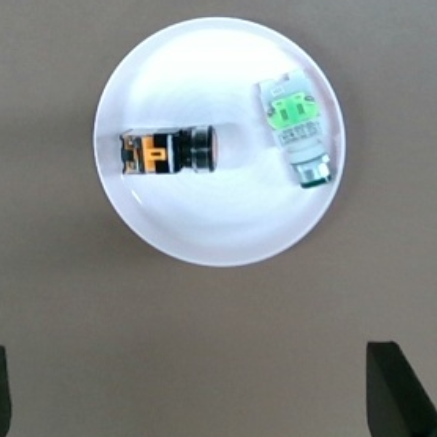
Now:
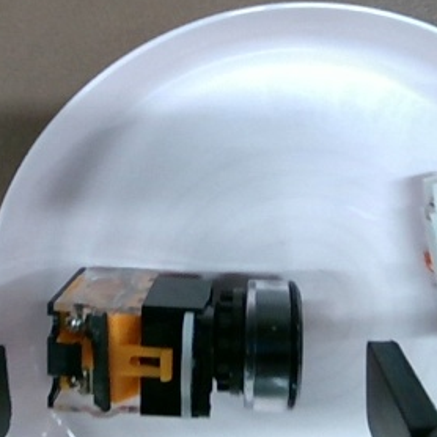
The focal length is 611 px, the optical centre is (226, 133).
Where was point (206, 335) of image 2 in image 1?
[176, 143]
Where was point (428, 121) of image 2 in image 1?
[262, 59]
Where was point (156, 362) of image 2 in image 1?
[159, 154]
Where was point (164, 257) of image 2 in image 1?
[164, 122]
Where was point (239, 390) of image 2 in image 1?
[190, 164]
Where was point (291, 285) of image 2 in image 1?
[210, 127]
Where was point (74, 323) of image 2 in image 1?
[129, 142]
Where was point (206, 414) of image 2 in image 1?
[179, 172]
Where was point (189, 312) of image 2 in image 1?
[169, 134]
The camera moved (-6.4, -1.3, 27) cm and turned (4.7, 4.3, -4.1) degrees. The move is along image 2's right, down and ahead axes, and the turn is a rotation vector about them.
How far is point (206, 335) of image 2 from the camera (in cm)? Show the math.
Match in image 1: (176, 143)
Lens distortion: small
Without the rotation = (176, 143) rotated by (-4.7, -4.3, 4.1) degrees = (127, 188)
Shift in y = 188 − 335 = -147 px
Pixels from centre = 188 − 133 = 55 px
Depth = (focal length × move down − pixels from centre × move ahead) / shift = (611 × (-1.3) − 55 × 27) / (-147) = (-794.3 − 1485) / (-147) = -2279.3 / (-147) = 15.5 cm
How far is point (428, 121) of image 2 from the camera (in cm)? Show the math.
Match in image 1: (262, 59)
Lens distortion: small
Without the rotation = (262, 59) rotated by (-4.7, -4.3, 4.1) degrees = (219, 111)
Shift in x = 219 − 428 = -209 px
Pixels from centre = 219 − 226 = -7 px
Depth = (focal length × move right − pixels from centre × move ahead) / shift = (611 × (-6.4) − (-7) × 27) / (-209) = (-3910.4 − (-189)) / (-209) = -3721.4 / (-209) = 17.8 cm
